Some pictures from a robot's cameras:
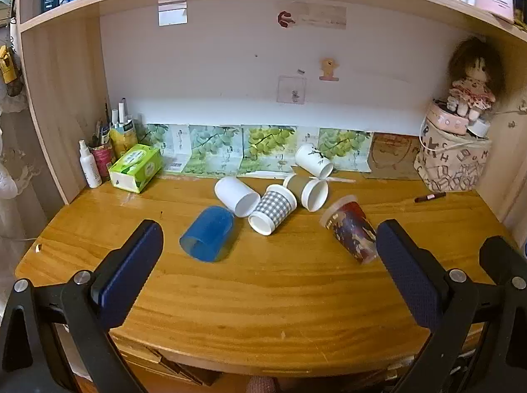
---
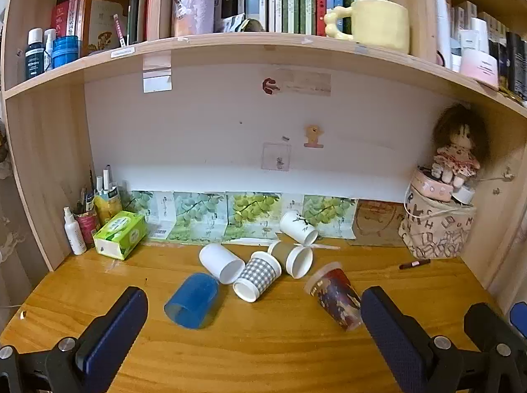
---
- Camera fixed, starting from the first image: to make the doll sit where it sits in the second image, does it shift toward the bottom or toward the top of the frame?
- toward the bottom
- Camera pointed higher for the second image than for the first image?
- yes
